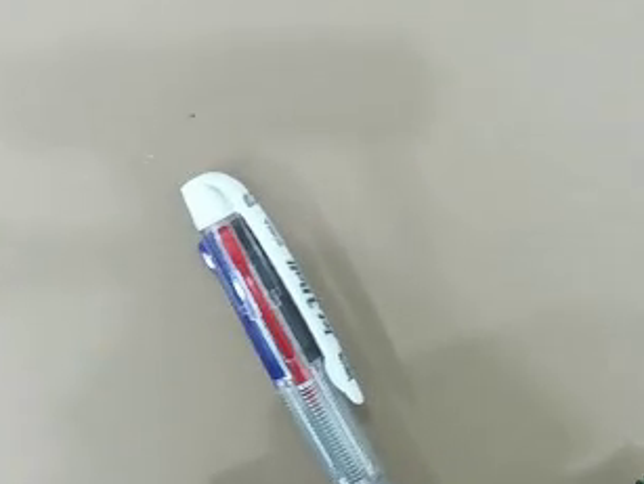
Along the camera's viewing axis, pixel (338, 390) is 0.136 meters out.
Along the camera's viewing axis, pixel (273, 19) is 0.132 meters out.
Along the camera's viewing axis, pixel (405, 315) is 0.140 meters out.
